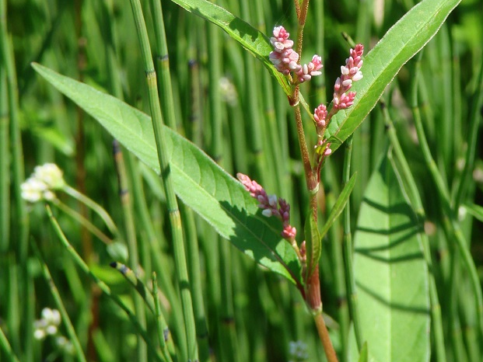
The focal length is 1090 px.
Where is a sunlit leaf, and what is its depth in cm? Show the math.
Pixel: (189, 175)
Opposite edges: (35, 64), (299, 269)
Span in pixels = sqrt((299 - 35)**2 + (269 - 64)**2) = 334 px
Real span ~ 9.3 cm
Depth = focal length * real span / span in pixels = 1090 * 9.3 / 334 = 30.4 cm
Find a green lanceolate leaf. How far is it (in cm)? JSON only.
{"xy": [390, 296], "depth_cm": 34.6}
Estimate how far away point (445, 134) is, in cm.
41.9
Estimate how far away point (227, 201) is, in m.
0.302
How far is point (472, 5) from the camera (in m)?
0.509
